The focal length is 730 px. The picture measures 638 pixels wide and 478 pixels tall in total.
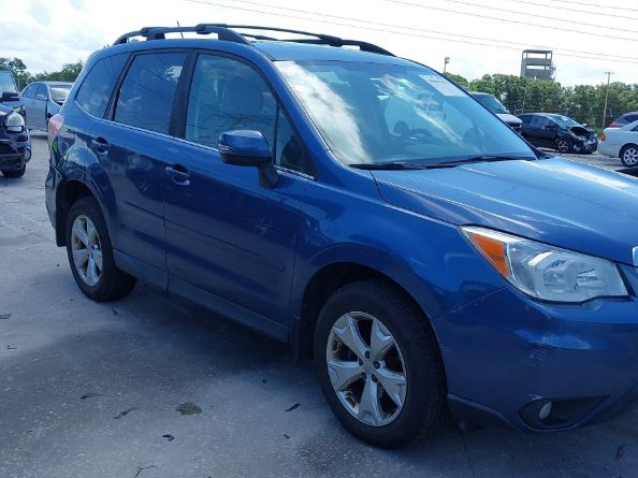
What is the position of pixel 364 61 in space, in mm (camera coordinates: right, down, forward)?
(274, -1058, 4424)

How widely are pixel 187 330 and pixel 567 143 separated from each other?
2317cm

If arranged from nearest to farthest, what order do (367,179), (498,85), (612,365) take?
(612,365) < (367,179) < (498,85)

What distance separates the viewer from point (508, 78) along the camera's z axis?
73.1 meters

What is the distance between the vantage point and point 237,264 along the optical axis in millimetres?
3979

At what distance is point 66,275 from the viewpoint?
6.48 metres

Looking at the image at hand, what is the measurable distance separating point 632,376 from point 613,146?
65.5 ft

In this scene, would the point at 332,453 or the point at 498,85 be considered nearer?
the point at 332,453

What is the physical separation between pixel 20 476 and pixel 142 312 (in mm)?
2325

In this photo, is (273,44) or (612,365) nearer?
(612,365)

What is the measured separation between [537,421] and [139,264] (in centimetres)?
294

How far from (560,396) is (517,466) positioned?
0.70 metres

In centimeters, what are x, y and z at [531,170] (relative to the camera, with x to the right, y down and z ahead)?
(110, -36, 377)

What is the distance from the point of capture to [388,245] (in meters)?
3.14

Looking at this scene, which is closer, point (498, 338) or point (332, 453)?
point (498, 338)

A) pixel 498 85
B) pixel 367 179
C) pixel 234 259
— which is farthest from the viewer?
pixel 498 85

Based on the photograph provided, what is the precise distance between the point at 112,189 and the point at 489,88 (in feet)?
229

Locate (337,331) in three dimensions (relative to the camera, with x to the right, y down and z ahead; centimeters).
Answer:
(9, 44, 345)

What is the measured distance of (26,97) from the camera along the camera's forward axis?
21.9 meters

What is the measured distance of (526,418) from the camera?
2840mm

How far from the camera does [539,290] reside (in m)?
2.79

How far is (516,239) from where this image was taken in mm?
2882

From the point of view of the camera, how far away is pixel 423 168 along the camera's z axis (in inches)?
142
